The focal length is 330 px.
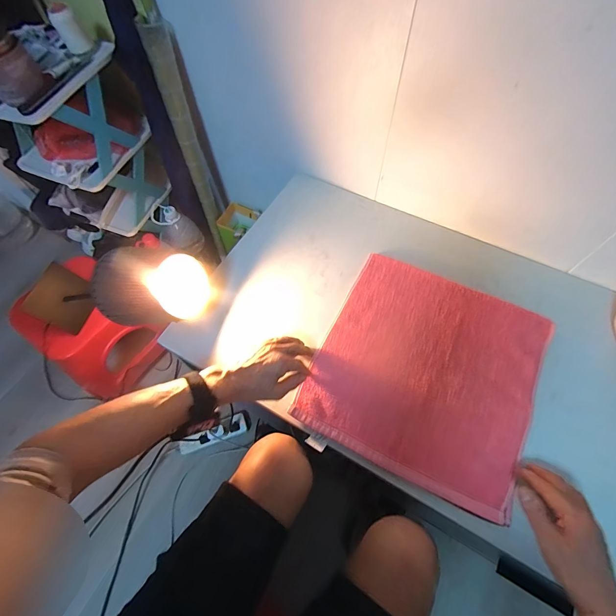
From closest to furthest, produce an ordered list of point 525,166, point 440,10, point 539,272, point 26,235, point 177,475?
1. point 440,10
2. point 525,166
3. point 539,272
4. point 177,475
5. point 26,235

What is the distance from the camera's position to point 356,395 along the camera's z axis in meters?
0.527

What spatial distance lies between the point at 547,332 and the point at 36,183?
4.334ft

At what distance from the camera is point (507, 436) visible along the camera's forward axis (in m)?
0.488

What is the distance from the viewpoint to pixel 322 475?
2.337ft

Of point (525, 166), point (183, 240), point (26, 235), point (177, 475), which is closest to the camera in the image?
point (525, 166)

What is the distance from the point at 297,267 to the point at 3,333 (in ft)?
3.147

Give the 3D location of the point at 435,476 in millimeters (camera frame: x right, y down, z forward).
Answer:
(181, 239, 468)

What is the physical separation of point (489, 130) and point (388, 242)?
0.794ft

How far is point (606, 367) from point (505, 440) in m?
0.226

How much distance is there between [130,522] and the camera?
0.803 m

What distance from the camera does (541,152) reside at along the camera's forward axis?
51.5cm

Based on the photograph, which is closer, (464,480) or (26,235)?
(464,480)

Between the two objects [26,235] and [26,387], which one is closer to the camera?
[26,387]

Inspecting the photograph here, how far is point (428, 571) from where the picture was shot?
40.4cm

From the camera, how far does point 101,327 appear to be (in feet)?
2.548

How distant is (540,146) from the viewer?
511 millimetres

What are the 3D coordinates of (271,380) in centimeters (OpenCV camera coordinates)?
(-5.2, 10.2, 46.8)

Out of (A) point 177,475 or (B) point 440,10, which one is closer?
(B) point 440,10

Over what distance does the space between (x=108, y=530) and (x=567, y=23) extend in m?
1.255

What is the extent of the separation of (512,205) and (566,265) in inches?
6.12

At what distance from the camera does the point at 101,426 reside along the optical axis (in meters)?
0.335

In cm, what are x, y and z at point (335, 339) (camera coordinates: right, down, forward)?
(4.8, 5.4, 57.1)
